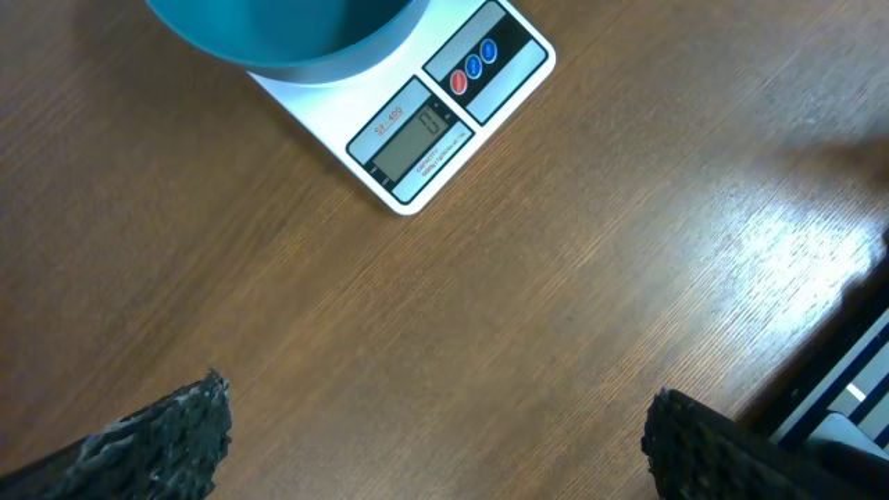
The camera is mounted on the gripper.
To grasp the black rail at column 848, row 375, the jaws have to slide right.
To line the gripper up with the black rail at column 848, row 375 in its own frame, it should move 255 mm right and 123 mm down.
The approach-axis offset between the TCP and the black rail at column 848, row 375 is 149 mm.
